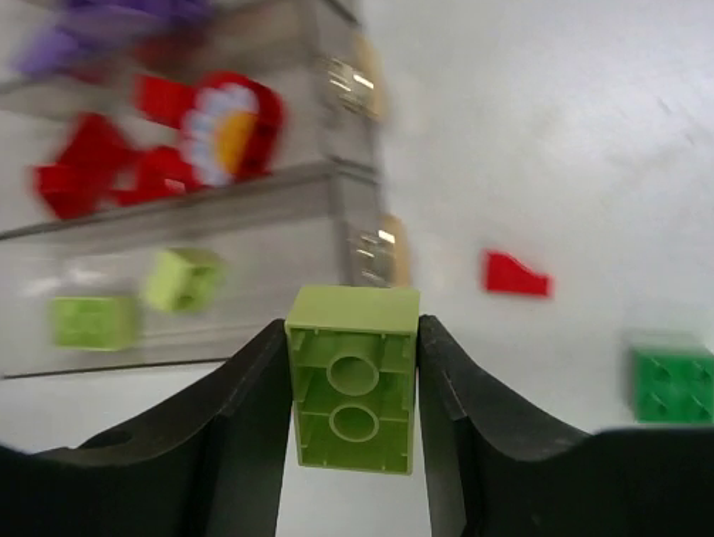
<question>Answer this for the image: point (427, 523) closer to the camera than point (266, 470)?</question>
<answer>no</answer>
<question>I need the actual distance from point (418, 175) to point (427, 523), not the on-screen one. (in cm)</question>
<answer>18.4</answer>
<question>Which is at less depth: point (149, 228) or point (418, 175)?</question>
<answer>point (418, 175)</answer>
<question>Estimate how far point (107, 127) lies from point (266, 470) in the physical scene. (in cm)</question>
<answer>28.8</answer>
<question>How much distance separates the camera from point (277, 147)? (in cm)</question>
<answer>31.5</answer>
